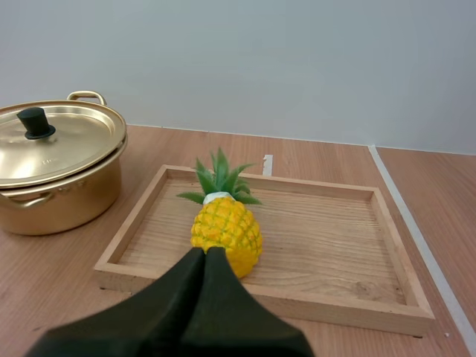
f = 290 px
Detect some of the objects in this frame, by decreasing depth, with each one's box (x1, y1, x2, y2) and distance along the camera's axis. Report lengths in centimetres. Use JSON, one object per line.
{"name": "wooden tray", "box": [95, 166, 434, 336], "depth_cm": 27.1}
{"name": "gold pot", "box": [0, 91, 127, 235], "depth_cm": 26.3}
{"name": "yellow toy pineapple", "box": [178, 149, 263, 277], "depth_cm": 21.7}

